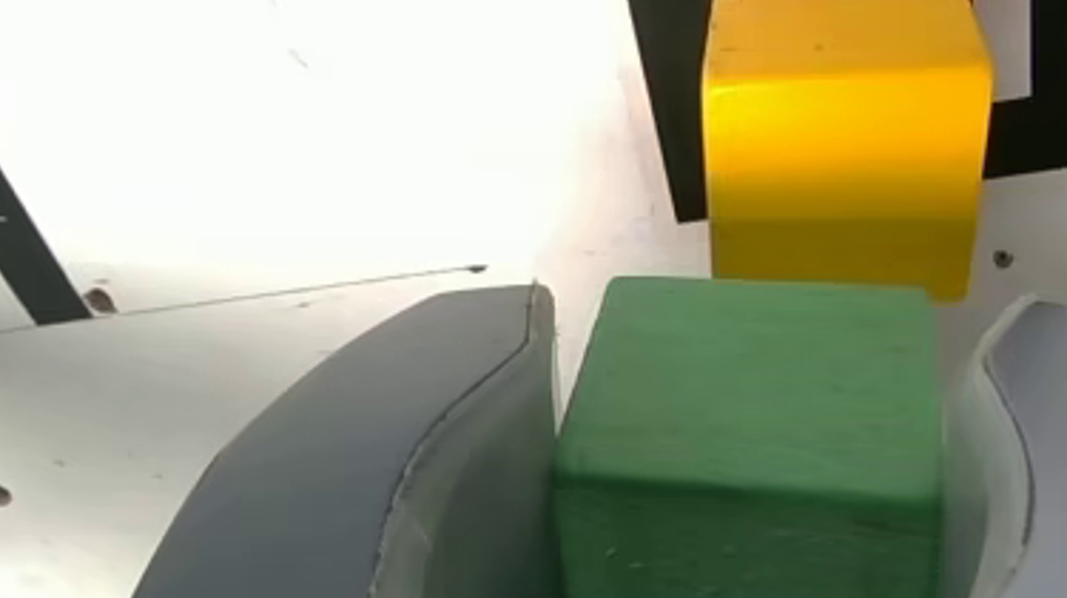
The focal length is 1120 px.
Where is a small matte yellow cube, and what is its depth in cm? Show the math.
Location: (849, 86)
Edge pixels: (707, 138), (985, 138)
Size in pixels = 985 − 707 = 278 px
True size ≈ 3.9 cm
Depth = focal length × true size / size in pixels = 1120 × 3.9 / 278 = 15.7 cm
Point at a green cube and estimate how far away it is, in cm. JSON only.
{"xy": [746, 462], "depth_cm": 11.1}
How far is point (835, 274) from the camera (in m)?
0.173
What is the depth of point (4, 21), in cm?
26.0
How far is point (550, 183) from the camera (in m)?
0.264
